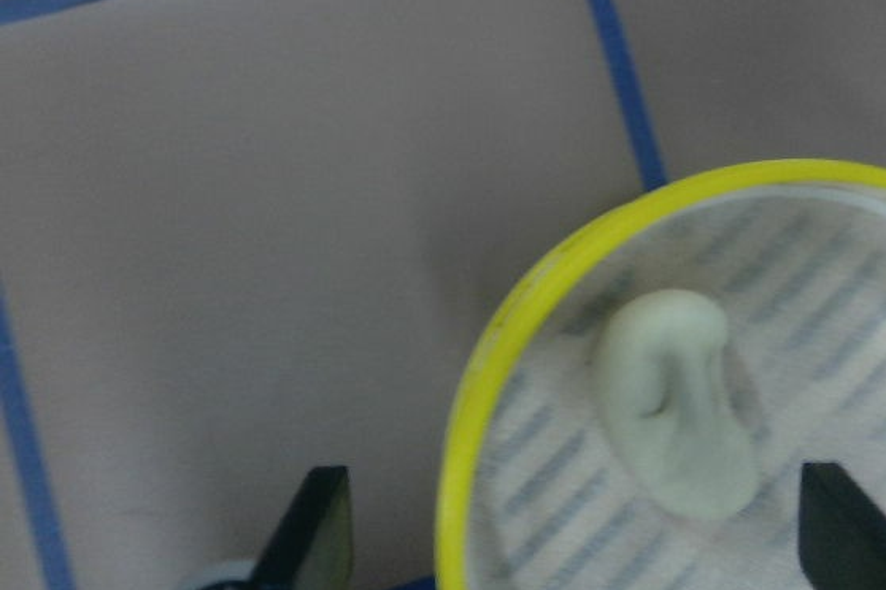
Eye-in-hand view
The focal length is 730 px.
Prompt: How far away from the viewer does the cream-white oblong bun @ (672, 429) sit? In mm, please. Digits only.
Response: 245

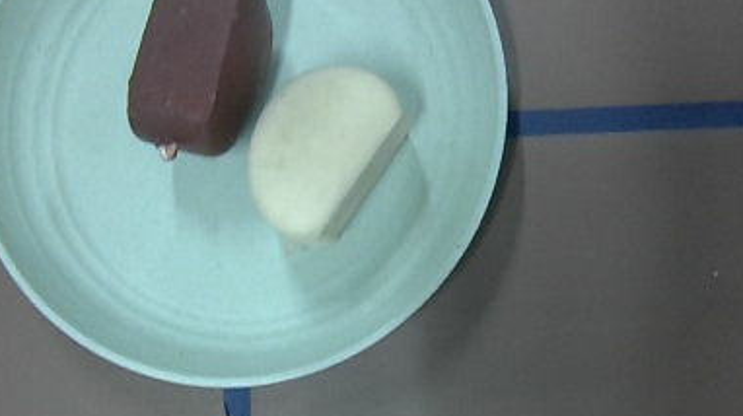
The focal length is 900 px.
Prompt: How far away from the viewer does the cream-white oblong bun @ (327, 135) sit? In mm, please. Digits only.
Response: 305

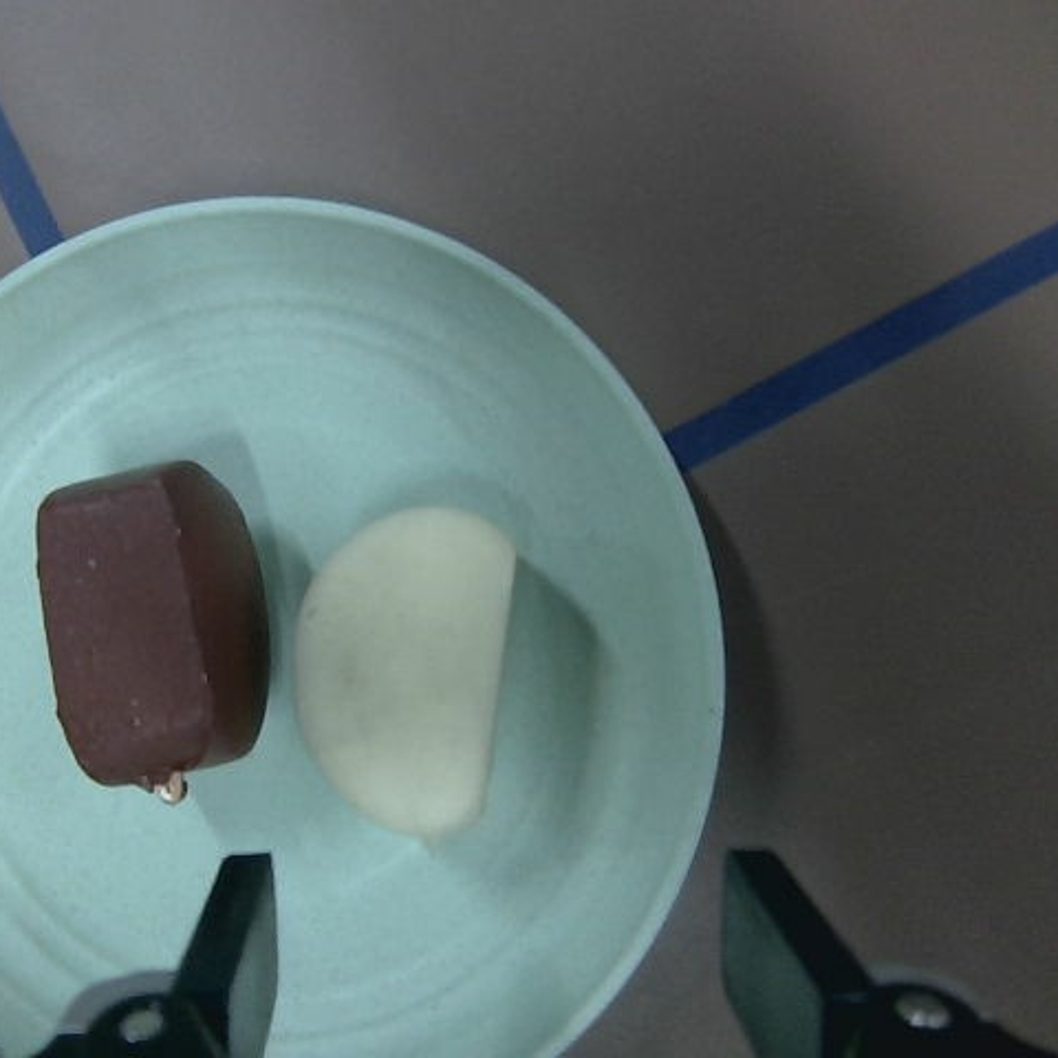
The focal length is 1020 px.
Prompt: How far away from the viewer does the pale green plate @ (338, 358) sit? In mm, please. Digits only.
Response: 233

